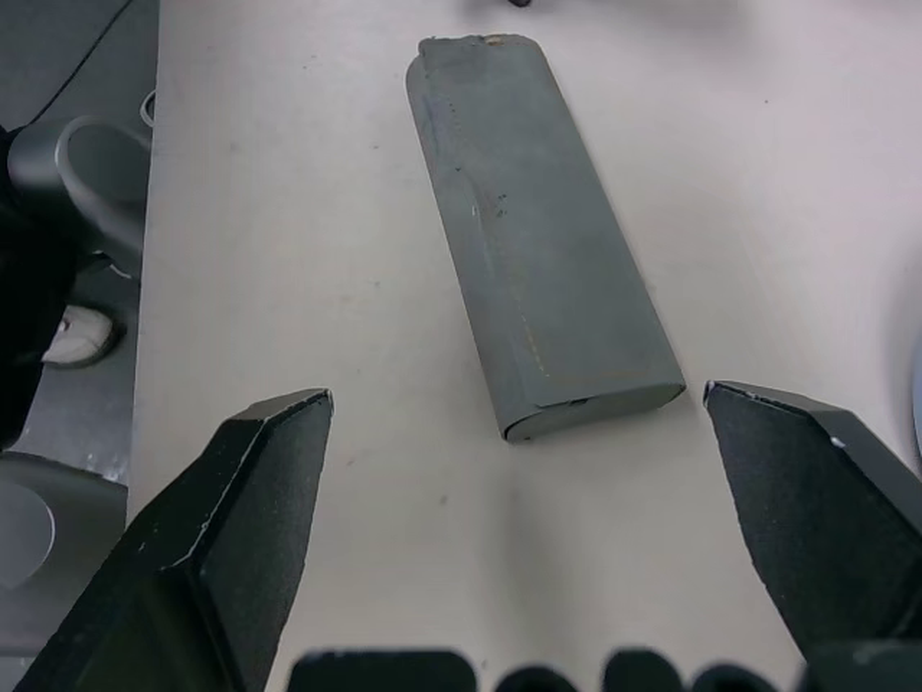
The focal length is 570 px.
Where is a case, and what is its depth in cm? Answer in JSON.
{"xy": [540, 290], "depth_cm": 17.1}
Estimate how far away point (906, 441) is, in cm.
17.7
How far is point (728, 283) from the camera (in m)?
0.201
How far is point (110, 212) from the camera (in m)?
0.379
